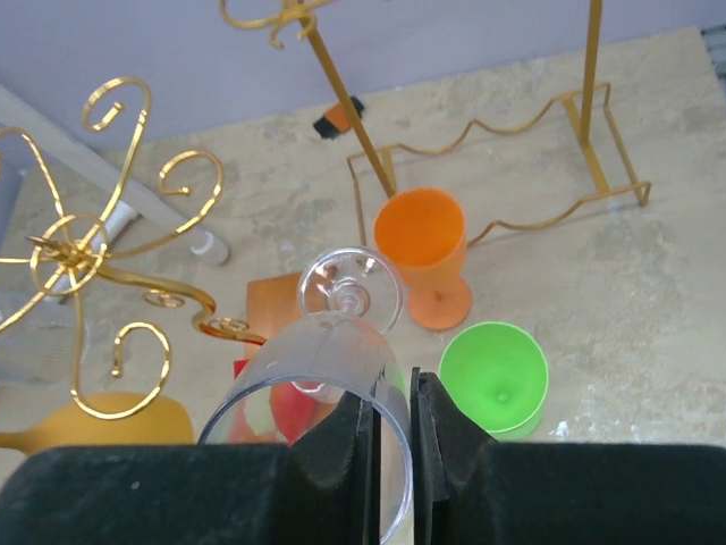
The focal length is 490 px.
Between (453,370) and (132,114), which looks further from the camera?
(132,114)

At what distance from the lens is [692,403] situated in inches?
17.64

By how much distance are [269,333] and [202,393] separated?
0.117m

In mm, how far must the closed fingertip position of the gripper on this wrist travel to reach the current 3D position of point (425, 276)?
288

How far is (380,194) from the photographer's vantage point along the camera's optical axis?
2.166 ft

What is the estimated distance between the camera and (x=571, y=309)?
522mm

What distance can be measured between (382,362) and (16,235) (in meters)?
0.934

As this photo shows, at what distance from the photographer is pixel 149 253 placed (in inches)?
29.69

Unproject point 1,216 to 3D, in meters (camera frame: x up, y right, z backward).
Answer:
(0.096, -0.616, -0.894)

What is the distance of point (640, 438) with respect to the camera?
45.2 cm

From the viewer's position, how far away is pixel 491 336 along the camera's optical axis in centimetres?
39.0

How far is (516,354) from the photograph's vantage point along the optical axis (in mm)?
395

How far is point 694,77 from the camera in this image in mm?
577

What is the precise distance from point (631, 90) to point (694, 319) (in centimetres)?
30.6

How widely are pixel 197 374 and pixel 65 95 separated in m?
0.476

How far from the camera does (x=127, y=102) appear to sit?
0.780 meters

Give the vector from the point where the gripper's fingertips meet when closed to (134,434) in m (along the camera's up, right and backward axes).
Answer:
(-0.087, -0.173, -0.216)

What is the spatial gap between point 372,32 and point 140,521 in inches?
27.49

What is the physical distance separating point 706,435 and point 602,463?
52.7cm

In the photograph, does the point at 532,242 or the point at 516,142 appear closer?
the point at 532,242

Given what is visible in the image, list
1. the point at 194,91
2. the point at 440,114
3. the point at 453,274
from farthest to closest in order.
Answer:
the point at 194,91, the point at 440,114, the point at 453,274

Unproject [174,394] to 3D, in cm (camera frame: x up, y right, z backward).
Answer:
(-15.6, -23.9, -64.6)

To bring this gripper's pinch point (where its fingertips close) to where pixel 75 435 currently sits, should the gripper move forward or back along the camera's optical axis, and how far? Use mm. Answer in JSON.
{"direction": "forward", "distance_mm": 191}

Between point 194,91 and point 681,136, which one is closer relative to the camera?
point 681,136

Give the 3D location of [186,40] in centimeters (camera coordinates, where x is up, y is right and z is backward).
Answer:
(30.7, -23.2, -67.4)

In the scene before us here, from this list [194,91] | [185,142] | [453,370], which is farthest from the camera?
[185,142]

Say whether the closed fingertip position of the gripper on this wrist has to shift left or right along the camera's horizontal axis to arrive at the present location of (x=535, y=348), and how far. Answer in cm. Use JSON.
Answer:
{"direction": "right", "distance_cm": 12.0}
